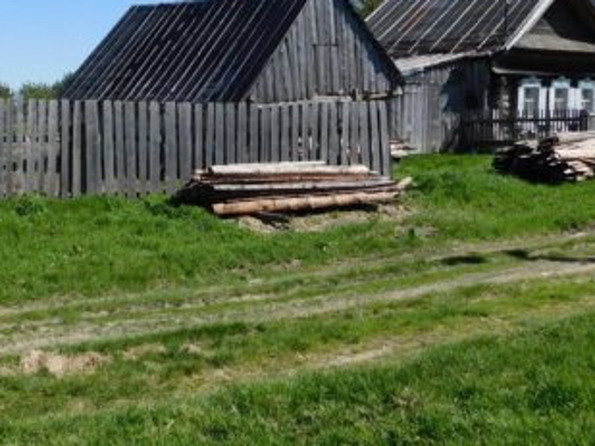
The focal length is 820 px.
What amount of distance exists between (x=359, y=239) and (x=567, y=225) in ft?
15.4

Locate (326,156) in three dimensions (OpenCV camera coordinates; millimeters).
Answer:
(662, -1612, 19631)

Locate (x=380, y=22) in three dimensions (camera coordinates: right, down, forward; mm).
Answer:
(3919, -9585, 38609)

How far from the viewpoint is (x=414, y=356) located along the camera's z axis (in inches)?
277

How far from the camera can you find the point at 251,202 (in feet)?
50.5

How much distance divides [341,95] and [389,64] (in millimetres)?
2199

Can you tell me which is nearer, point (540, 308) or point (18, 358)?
point (18, 358)

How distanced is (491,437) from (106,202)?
38.8ft

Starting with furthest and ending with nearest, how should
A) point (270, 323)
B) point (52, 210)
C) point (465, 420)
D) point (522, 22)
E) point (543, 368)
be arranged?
point (522, 22)
point (52, 210)
point (270, 323)
point (543, 368)
point (465, 420)

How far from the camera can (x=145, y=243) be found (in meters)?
13.1

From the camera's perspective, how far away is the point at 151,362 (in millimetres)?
7178

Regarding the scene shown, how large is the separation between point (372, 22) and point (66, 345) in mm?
34026

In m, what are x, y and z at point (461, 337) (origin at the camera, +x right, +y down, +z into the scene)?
(1.47, 1.01, 7.93)

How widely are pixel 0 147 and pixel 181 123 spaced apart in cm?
398

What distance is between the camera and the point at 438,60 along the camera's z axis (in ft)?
103

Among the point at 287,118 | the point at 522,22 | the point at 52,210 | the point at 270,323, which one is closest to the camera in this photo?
the point at 270,323

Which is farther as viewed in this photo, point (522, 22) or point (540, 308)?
point (522, 22)

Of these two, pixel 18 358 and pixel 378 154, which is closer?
pixel 18 358

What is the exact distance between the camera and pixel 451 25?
113ft

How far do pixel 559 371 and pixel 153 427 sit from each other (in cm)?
283

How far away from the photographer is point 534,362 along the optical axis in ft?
20.9

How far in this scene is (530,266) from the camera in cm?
1227

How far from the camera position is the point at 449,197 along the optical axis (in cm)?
1849
